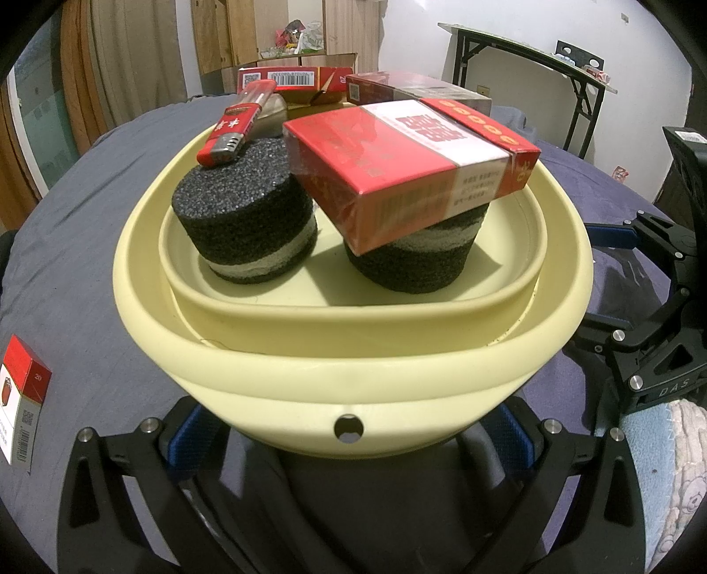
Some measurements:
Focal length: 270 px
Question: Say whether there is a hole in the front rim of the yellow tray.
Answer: Yes, there is a round hole in the front rim of the tray.

Question: Report the depth value at the spot at 159,405. Spell it out.
Answer: Nine centimetres

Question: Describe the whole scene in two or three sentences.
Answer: A pale yellow tray holds two round black sponge-like pieces, along with red boxes and a small red item, above a bed-like surface covered in grey-blue fabric. Black gripper jaws are visible along the bottom edge, and another black mechanical arm is on the right. In the background there are curtains, a white wall and a narrow table with black legs.

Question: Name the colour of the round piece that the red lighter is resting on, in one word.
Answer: Black

